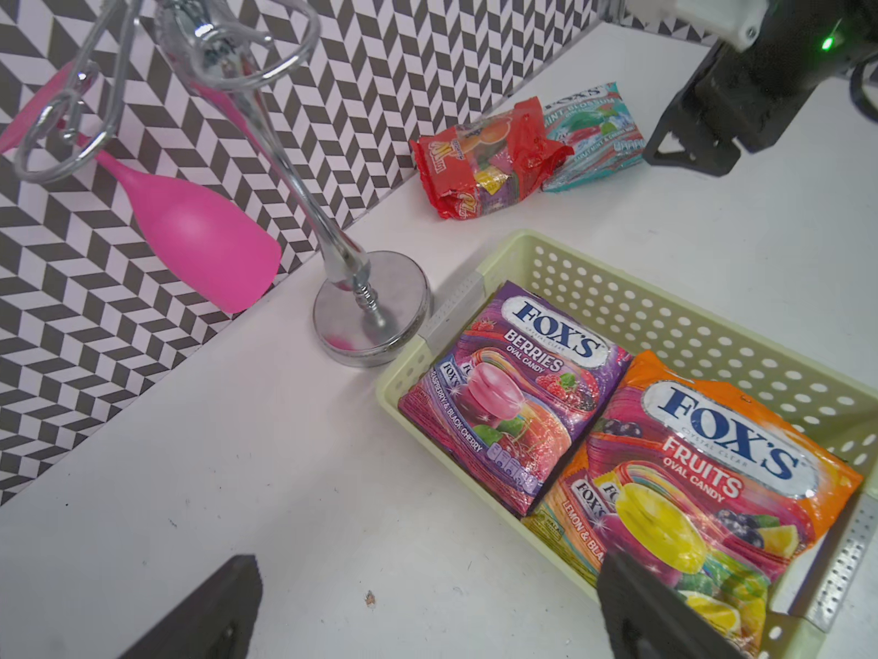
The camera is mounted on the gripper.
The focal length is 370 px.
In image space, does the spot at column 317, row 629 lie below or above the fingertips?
below
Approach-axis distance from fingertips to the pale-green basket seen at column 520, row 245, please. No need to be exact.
about 30 centimetres
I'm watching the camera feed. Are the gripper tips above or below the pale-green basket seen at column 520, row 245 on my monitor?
below
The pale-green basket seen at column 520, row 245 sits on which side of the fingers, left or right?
right
